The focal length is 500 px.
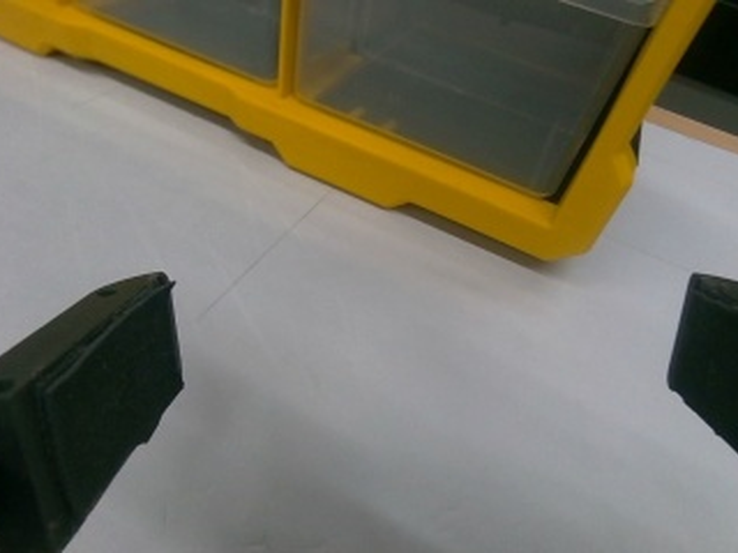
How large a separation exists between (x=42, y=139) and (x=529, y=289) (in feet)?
0.662

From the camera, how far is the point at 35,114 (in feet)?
0.701

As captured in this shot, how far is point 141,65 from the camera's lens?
22.3 cm

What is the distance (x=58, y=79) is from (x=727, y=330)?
0.901 ft

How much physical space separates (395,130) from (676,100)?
143.1 centimetres

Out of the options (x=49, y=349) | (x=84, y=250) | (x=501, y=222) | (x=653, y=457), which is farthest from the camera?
(x=501, y=222)

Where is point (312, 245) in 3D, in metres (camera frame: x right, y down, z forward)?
(-0.021, -0.012, 0.187)

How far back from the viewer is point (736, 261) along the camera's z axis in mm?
229

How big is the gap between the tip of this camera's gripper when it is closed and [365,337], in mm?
52

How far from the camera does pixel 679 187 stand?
26.8 centimetres

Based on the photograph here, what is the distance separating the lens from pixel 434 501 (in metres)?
0.127

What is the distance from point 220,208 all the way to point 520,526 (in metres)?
0.147

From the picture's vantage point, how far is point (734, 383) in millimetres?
77

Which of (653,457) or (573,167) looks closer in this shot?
(653,457)

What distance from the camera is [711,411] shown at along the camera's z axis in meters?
0.081

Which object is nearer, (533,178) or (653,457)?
(653,457)

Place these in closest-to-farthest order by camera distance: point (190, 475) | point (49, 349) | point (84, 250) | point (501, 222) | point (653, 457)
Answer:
1. point (49, 349)
2. point (190, 475)
3. point (653, 457)
4. point (84, 250)
5. point (501, 222)

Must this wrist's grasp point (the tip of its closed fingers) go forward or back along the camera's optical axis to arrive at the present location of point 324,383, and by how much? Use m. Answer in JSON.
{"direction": "forward", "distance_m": 0.034}

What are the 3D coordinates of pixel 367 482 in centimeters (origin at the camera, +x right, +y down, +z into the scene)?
(0.0, 5.3, 12.8)

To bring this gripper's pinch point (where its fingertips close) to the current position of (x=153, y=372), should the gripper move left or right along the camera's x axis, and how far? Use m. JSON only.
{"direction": "left", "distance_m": 0.045}

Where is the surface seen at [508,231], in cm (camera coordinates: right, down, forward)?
(5.3, -1.7, 18.8)

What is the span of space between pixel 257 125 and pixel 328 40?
4.8 cm

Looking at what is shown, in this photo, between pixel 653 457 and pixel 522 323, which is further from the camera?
pixel 522 323

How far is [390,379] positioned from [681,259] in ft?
0.513

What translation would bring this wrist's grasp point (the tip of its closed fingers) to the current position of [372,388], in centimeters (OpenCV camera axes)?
(-1.1, 2.5, 3.6)

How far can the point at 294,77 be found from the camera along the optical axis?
0.656 ft

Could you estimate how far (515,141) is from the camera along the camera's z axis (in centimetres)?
17.7
